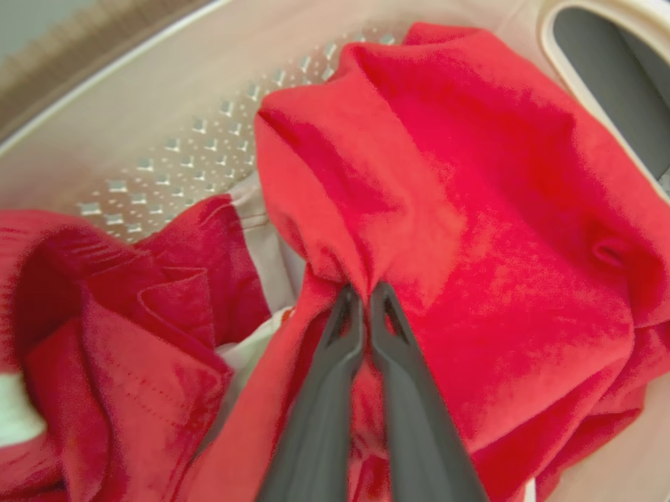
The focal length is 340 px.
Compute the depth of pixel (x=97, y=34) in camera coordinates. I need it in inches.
Pixel (x=97, y=34) sits about 3.9 inches away.
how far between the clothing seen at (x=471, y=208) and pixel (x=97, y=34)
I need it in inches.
roughly 5.1 inches
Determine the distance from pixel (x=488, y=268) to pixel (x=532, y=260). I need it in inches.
They're about 0.7 inches apart.
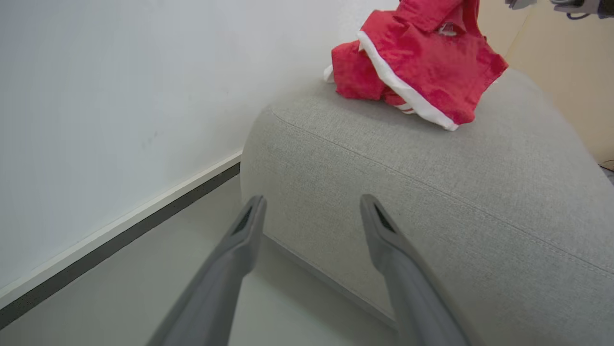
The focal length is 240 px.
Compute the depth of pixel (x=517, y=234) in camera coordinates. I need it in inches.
Pixel (x=517, y=234) sits about 9.3 inches away.
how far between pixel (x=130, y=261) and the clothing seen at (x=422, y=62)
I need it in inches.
roughly 24.1 inches
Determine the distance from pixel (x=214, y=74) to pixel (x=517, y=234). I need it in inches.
They're about 22.4 inches apart.
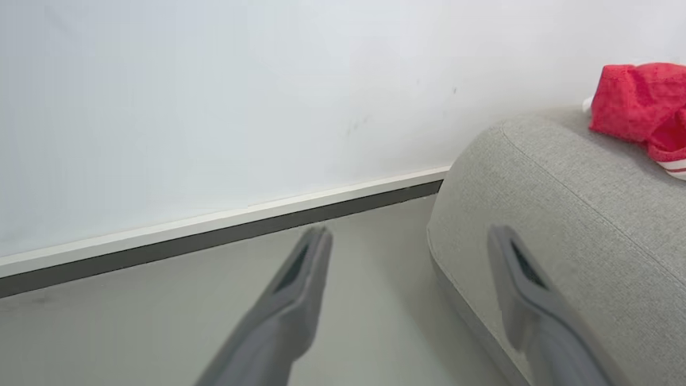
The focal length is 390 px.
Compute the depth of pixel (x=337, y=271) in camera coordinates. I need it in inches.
Pixel (x=337, y=271) sits about 26.8 inches away.
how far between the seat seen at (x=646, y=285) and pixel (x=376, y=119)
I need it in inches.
roughly 18.7 inches
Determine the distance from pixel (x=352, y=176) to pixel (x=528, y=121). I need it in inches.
They're about 13.8 inches apart.
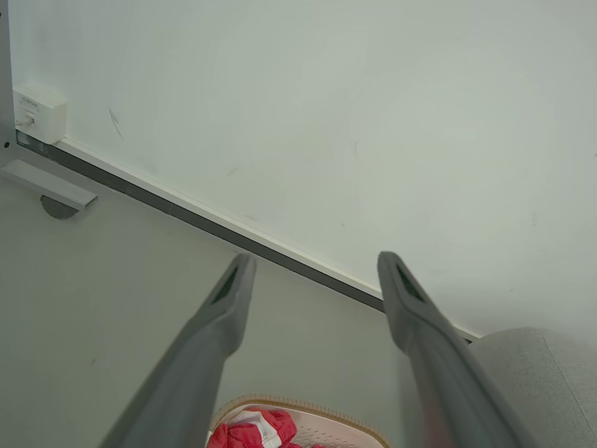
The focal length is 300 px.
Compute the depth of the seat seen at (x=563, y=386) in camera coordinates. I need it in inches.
The seat seen at (x=563, y=386) sits about 17.2 inches away.
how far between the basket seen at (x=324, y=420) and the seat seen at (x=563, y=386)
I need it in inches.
roughly 15.1 inches
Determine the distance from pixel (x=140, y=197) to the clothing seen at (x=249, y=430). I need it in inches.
They're about 23.3 inches apart.
